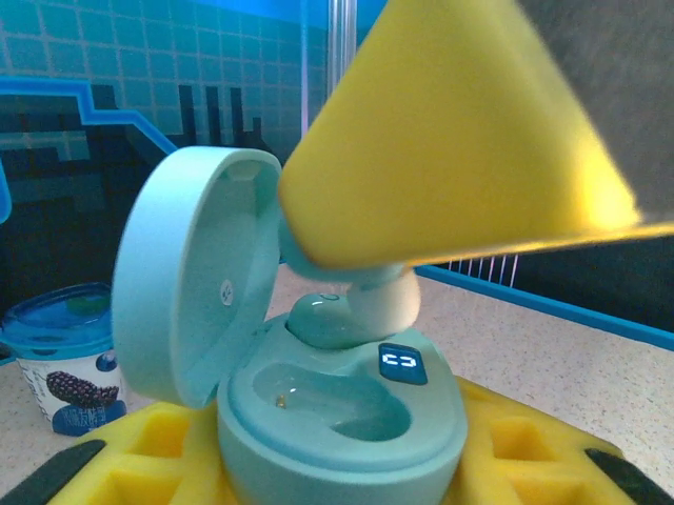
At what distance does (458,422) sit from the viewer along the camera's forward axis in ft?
0.200

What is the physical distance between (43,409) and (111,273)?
241 millimetres

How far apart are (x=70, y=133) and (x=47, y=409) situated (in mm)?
314

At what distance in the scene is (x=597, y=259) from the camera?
588 millimetres

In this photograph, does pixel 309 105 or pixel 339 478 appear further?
pixel 309 105

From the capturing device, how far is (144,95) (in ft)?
1.743

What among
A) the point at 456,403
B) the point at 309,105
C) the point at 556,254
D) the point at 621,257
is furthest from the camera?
the point at 309,105

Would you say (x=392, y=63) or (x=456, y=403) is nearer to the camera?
(x=392, y=63)

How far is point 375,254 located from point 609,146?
2.5 cm

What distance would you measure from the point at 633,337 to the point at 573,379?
0.610 ft

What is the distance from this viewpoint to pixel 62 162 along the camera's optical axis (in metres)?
0.477

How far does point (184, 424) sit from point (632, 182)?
68 millimetres

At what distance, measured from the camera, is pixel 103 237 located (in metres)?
0.531

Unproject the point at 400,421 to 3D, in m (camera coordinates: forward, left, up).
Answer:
(0.061, -0.010, -0.025)

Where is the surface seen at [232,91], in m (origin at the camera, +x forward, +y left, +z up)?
(0.628, 0.161, 0.248)

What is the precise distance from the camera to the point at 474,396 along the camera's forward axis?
2.94 inches

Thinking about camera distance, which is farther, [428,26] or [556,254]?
[556,254]

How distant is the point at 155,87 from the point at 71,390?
39.4 cm

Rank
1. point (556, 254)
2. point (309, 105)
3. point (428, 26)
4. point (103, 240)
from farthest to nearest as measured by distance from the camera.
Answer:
point (309, 105) > point (556, 254) > point (103, 240) > point (428, 26)

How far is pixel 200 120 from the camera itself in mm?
600

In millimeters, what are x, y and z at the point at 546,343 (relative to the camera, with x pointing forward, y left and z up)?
(505, -259, -114)

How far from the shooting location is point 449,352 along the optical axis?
481mm

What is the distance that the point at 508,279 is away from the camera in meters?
0.680
